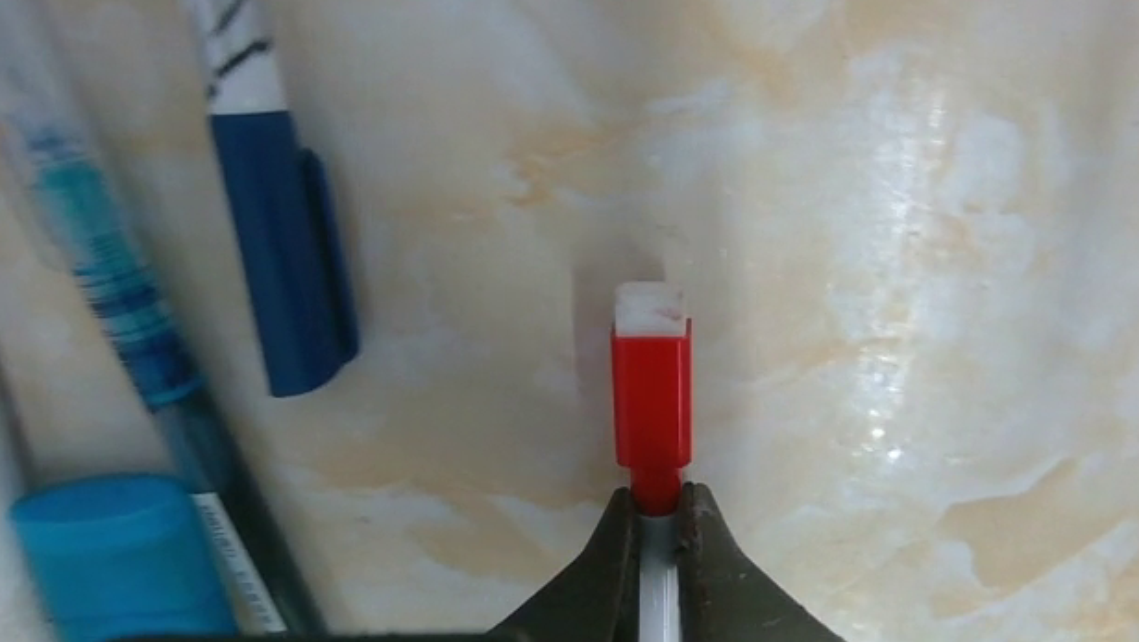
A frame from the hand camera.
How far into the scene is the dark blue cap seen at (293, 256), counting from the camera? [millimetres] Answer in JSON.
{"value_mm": 117}
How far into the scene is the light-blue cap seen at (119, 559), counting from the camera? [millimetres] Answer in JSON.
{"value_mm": 125}
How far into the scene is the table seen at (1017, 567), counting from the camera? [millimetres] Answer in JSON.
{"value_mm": 174}
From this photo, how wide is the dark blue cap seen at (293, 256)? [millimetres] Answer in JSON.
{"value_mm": 14}
